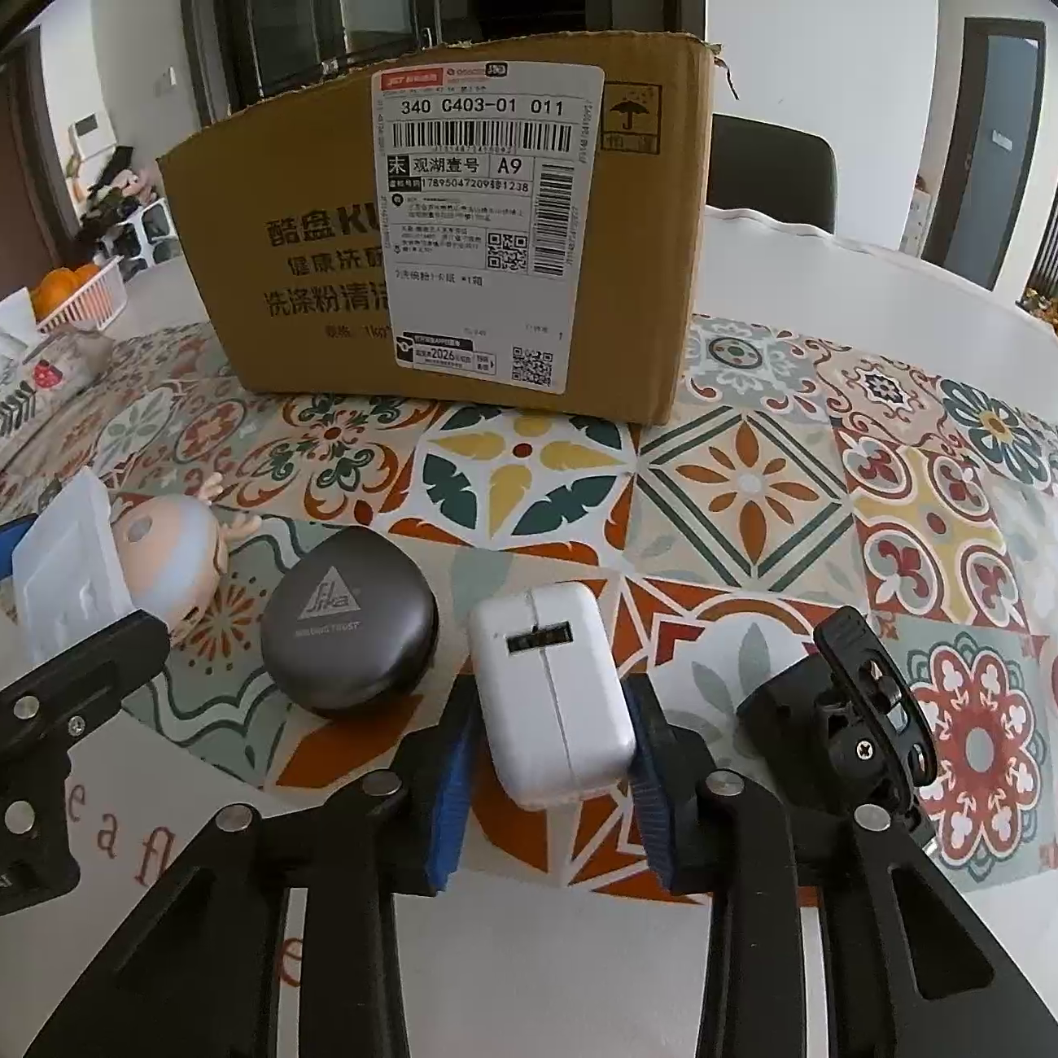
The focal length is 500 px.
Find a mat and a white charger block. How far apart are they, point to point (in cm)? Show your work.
Mat: pixel (748, 488), depth ~ 18.2 cm
White charger block: pixel (553, 692), depth ~ 9.8 cm
Gap across the image ~ 9.3 cm
Depth gap = 18.2 - 9.8 = 8.4 cm
Straight-line distance = sqrt(gap across the image**2 + depth gap**2) = sqrt(9.3**2 + 8.4**2) = 12.5 cm
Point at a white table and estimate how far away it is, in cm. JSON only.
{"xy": [544, 976], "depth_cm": 9.4}
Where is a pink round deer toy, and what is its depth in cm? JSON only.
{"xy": [172, 561], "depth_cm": 13.8}
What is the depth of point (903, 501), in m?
0.177
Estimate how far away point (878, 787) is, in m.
0.091
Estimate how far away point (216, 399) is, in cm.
24.3
